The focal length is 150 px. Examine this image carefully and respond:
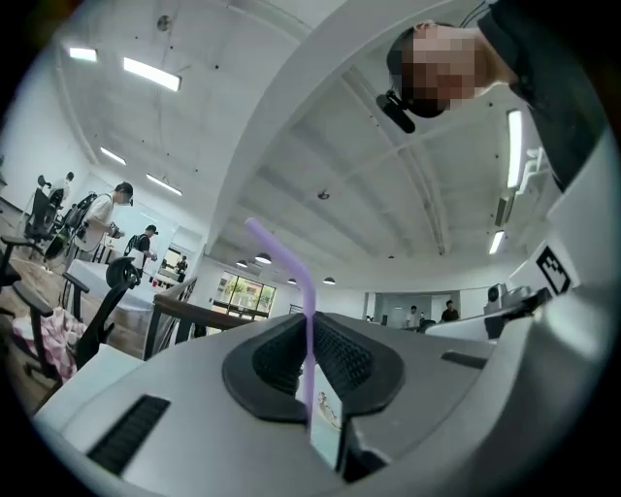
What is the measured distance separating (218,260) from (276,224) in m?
3.362

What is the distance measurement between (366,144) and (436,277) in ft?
17.490

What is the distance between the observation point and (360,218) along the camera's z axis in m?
4.028

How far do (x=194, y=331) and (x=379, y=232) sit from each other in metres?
8.841

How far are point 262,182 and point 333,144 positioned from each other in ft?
6.587

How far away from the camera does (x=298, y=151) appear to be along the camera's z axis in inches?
99.47

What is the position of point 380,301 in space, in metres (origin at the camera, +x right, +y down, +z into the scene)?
(3.421, 2.675, 6.394)

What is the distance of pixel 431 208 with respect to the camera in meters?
2.666

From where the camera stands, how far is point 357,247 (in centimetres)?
559.6

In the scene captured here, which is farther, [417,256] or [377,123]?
[417,256]

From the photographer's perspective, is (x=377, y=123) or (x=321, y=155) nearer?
(x=377, y=123)

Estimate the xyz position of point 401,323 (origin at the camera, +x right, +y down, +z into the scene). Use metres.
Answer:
(4.153, 3.541, 5.560)

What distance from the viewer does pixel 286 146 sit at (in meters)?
2.437

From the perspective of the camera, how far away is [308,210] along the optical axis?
13.584 feet

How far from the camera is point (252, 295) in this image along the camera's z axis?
667.1 cm

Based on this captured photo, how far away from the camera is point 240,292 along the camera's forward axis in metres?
6.418

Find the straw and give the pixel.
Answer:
(308, 302)

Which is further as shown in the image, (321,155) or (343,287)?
(343,287)
